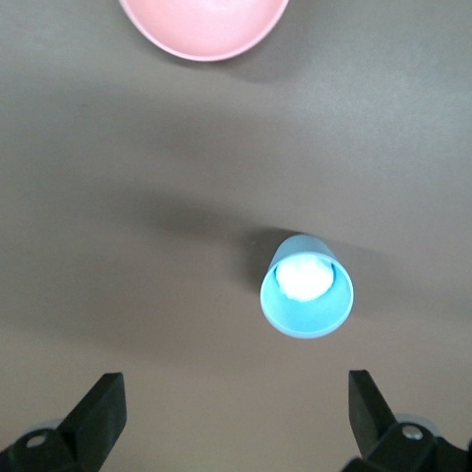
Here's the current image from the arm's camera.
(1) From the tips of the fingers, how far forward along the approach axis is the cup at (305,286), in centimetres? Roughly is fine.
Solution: 21 centimetres
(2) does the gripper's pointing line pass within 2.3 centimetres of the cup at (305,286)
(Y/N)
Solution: N
